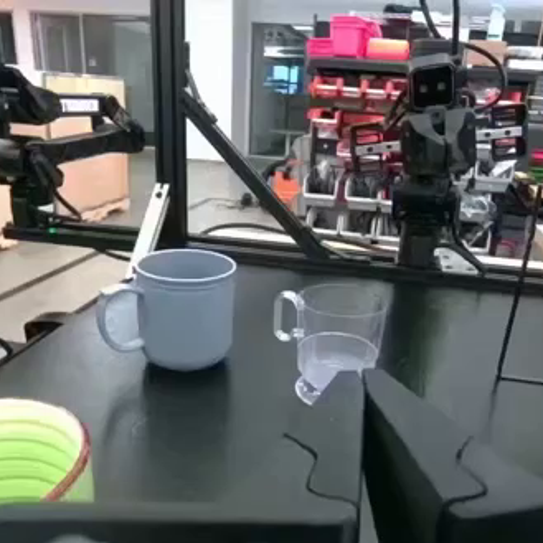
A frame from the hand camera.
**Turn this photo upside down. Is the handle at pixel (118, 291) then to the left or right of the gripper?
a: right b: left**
a

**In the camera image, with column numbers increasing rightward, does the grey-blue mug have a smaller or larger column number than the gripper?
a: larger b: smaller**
b

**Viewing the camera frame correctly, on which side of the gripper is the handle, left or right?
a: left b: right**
a

